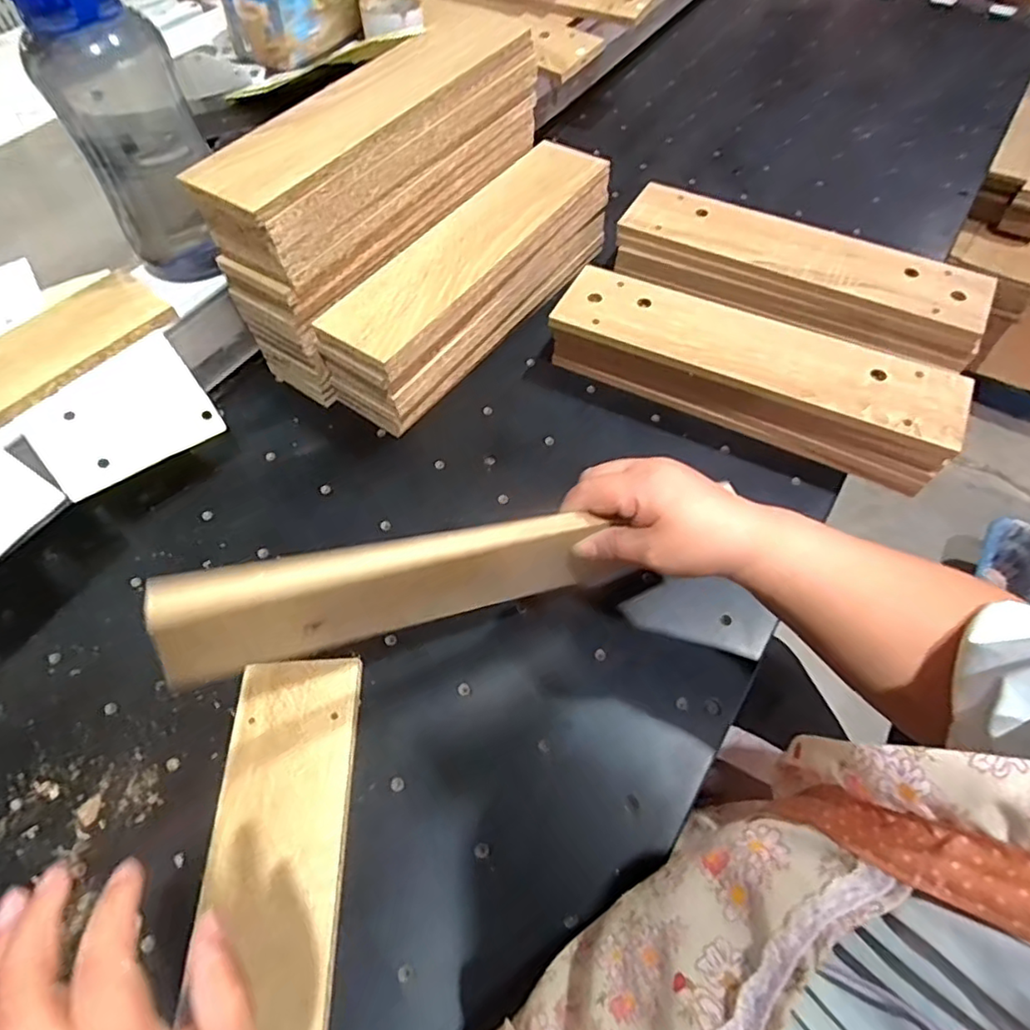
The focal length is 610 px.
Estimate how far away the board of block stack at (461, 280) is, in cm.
62.5
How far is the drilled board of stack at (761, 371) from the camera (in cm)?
56.0
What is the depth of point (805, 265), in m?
0.643
